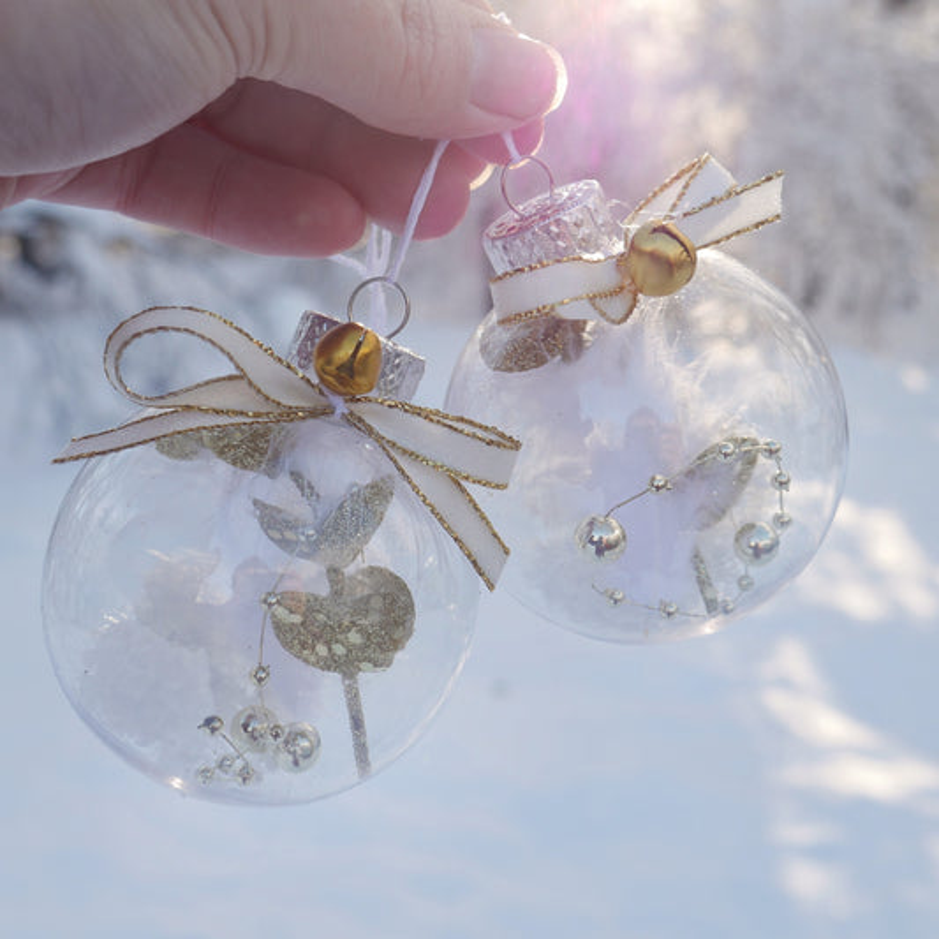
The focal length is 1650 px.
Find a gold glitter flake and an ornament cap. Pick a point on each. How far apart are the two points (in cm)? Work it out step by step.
Gold glitter flake: pixel (346, 621), depth: about 25.6 cm
Ornament cap: pixel (554, 228), depth: about 28.1 cm
Gap across the image: about 7.3 cm
Depth gap = 28.1 - 25.6 = 2.5 cm
Straight-line distance = sqrt(gap across the image^2 + depth gap^2) = sqrt(7.3^2 + 2.5^2) = 7.7 cm
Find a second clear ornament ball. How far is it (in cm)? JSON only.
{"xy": [652, 436], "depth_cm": 27.2}
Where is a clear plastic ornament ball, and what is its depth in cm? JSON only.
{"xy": [256, 610], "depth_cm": 25.5}
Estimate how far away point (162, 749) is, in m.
0.263
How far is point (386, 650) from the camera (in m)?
0.260
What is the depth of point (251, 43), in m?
0.284
